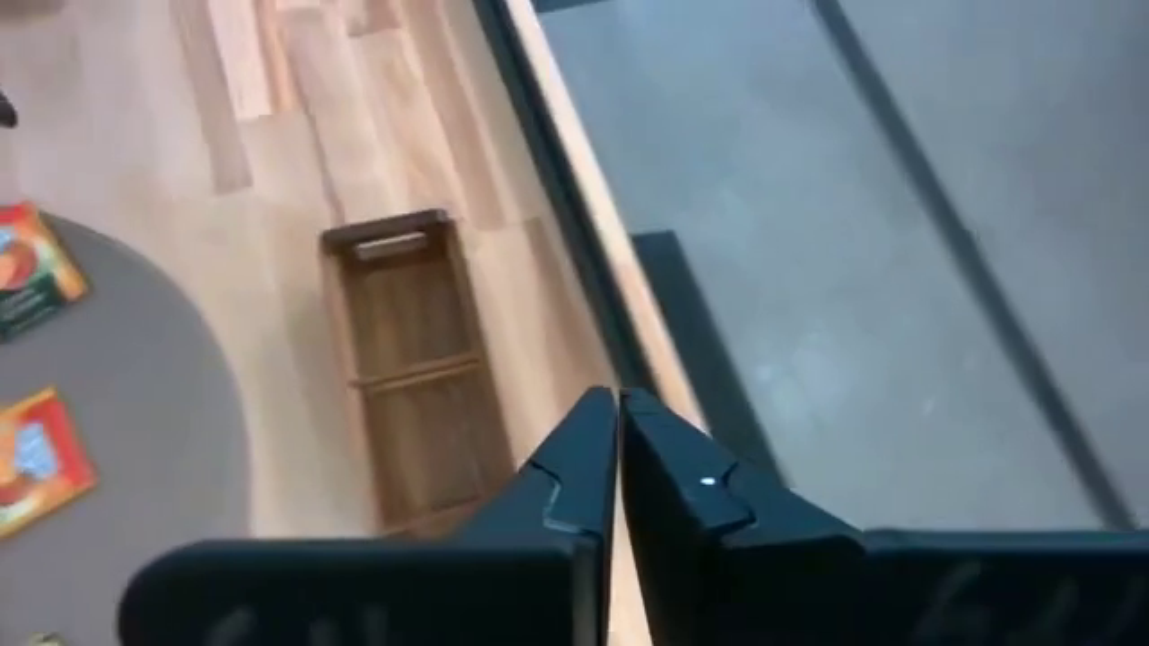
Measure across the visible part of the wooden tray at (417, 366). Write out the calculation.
True size ≈ 7.5 cm
Opposite edges: (349, 391), (487, 358)
Size in the image = √((487 - 349)² + (391 - 358)²) = 142 px
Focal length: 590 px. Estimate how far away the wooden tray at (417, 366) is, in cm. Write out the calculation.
Depth = focal length × true size / size in the image = 590 × 7.5 / 142 = 31.2 cm
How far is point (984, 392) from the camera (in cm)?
135.6
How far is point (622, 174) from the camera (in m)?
1.430
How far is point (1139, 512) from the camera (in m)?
1.313
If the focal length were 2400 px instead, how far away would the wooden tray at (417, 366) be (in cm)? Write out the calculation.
Depth = focal length × true size / size in the image = 2400 × 7.5 / 142 = 126.8 cm
